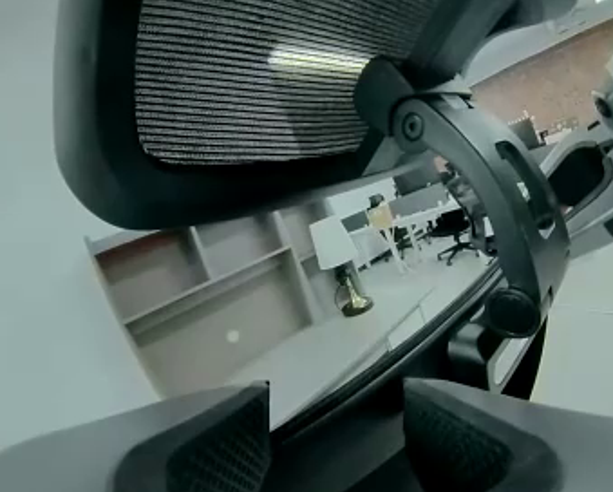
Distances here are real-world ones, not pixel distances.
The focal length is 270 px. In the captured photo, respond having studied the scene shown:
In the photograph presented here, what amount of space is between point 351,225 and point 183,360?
11.557 feet

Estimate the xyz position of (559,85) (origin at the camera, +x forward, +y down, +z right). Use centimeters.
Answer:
(301.9, -273.9, 408.8)

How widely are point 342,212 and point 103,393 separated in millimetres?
4238

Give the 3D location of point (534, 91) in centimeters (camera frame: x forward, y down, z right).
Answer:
(340.1, -275.0, 384.2)

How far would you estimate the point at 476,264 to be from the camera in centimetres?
261.0

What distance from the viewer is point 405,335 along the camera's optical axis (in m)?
0.864

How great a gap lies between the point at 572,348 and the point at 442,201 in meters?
1.992

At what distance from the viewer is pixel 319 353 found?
0.832 meters

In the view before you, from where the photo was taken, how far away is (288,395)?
66.8cm

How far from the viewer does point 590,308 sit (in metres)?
1.160

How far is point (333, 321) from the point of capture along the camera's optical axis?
1037mm

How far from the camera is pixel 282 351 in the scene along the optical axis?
95.5 centimetres

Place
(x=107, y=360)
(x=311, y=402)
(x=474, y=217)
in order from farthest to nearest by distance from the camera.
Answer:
(x=474, y=217)
(x=107, y=360)
(x=311, y=402)

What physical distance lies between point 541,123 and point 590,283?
12.465 ft

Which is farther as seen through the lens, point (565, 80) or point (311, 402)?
point (565, 80)

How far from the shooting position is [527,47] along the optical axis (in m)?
3.079

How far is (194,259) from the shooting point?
0.893 m

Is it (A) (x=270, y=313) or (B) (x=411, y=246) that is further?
(B) (x=411, y=246)

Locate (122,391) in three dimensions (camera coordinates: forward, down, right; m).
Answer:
(0.712, 0.440, -0.580)

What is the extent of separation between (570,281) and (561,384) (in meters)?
1.080

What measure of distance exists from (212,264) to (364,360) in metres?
0.582

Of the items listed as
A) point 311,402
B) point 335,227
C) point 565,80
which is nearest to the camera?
point 311,402

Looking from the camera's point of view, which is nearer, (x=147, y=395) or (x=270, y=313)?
(x=147, y=395)
